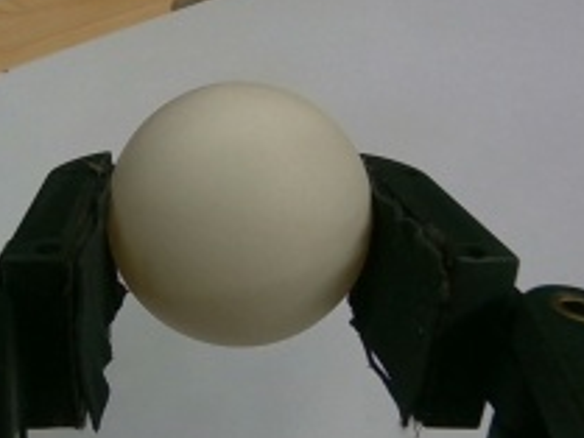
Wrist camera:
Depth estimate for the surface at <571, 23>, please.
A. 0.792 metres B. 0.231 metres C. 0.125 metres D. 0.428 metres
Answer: D.
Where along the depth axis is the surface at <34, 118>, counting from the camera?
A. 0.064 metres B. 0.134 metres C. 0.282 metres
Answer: C.
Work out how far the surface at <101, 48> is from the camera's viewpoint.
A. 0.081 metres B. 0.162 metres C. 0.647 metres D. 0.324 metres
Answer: D.
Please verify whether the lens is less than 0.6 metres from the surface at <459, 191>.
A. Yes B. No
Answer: A.
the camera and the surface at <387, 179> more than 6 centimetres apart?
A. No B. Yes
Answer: B.
